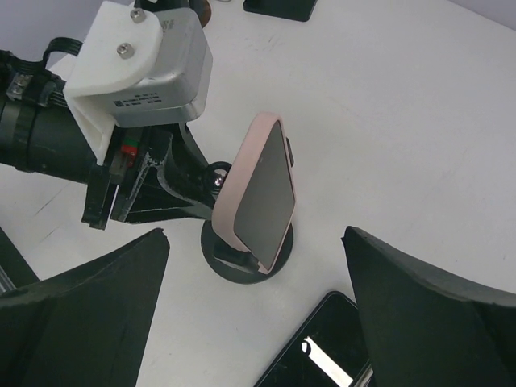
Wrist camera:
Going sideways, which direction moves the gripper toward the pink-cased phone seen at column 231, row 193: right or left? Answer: left
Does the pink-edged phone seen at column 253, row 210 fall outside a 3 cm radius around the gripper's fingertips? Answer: Yep.
